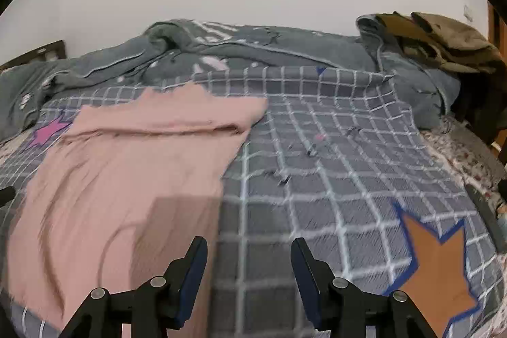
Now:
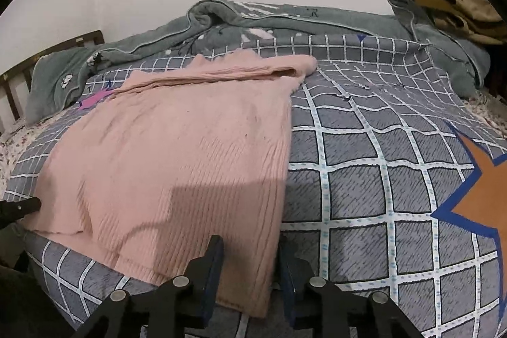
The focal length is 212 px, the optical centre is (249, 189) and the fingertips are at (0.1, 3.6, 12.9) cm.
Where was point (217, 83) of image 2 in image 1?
[158, 138]
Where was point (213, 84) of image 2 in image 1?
[155, 138]
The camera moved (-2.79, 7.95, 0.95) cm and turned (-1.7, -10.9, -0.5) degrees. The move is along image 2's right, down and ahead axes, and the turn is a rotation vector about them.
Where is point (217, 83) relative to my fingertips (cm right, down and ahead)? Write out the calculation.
Same point in image 1: (158, 138)
Lens distortion: too large to triangulate
Depth by eye ~ 28.0 cm
Right of the camera ~ -4.7 cm
Down from the camera ~ -15.5 cm
Offset = (right, down, depth) - fingertips = (-4.7, -15.5, 28.0) - (0.1, 3.6, 12.9) = (-4.8, -19.1, 15.1) cm
Between the fingers? no
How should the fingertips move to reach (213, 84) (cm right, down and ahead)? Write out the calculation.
Same point in image 1: (155, 138)
Lens distortion: too large to triangulate
Depth by eye ~ 28.2 cm
Right of the camera ~ -5.3 cm
Down from the camera ~ -15.6 cm
Offset = (right, down, depth) - fingertips = (-5.3, -15.6, 28.2) - (0.1, 3.6, 12.9) = (-5.4, -19.2, 15.3) cm
Between the fingers? no
